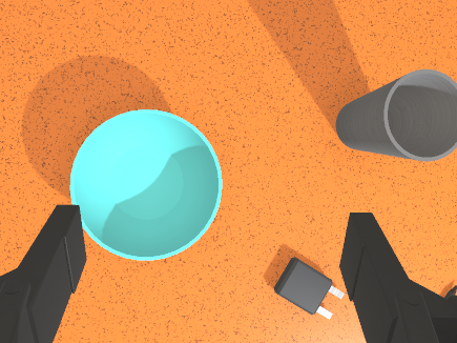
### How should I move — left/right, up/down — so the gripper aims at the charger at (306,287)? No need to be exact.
Right: 83 millimeters, down: 217 millimeters

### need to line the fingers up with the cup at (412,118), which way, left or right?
Right

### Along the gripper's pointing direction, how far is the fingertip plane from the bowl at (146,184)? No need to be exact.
Around 236 millimeters

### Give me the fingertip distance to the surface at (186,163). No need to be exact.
Around 271 millimeters

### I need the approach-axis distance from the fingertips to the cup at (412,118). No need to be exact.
Around 259 millimeters

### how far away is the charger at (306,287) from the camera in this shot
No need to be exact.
Around 450 millimeters

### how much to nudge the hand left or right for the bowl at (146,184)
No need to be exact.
Left: 64 millimeters

